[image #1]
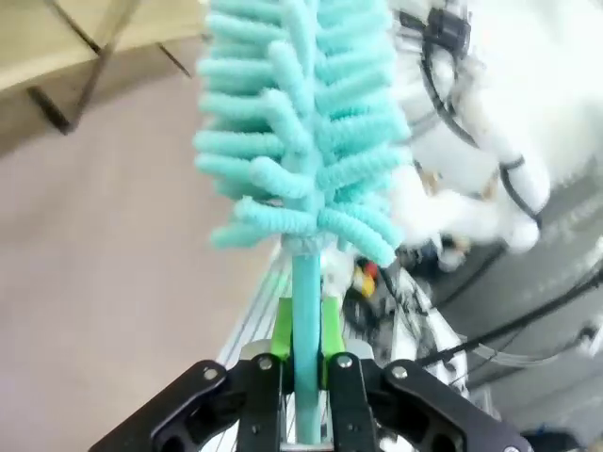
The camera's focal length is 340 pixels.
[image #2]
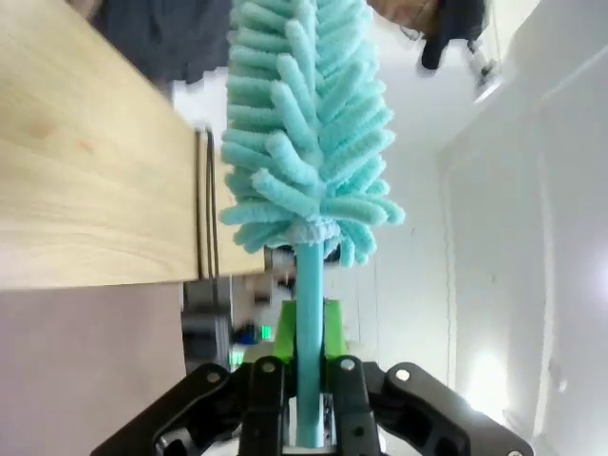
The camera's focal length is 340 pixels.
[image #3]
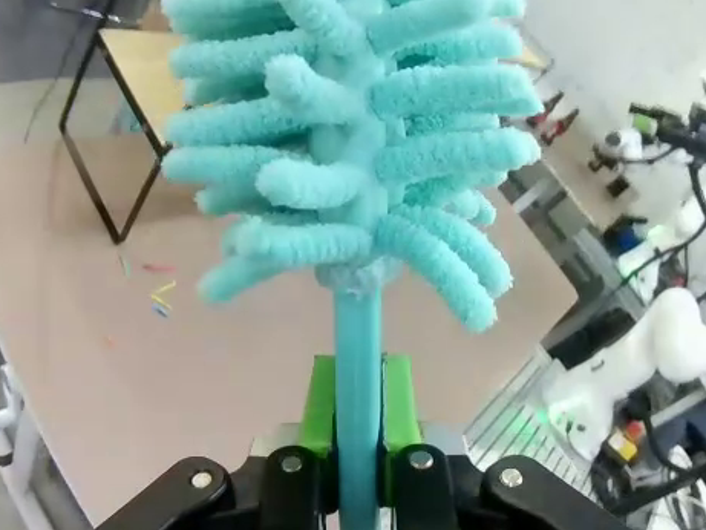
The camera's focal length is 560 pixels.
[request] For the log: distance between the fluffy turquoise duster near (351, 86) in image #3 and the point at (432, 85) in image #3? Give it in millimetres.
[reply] approximately 15 millimeters
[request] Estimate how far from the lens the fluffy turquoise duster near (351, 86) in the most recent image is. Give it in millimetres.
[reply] approximately 95 millimeters
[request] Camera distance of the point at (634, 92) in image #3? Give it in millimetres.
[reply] approximately 3095 millimeters
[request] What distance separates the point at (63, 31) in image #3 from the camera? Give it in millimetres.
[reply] approximately 2116 millimeters
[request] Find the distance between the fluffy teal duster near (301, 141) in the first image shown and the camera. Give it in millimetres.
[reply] approximately 95 millimeters
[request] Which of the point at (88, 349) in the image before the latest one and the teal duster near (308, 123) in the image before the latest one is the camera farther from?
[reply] the point at (88, 349) in the image before the latest one
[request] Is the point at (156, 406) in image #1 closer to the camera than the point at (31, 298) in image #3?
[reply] yes
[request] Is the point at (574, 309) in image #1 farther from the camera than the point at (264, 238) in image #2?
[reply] yes
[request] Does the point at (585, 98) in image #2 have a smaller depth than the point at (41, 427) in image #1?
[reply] no
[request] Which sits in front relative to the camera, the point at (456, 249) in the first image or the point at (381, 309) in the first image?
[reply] the point at (381, 309) in the first image
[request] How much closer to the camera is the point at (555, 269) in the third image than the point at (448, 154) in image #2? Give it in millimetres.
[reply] 1595 millimeters
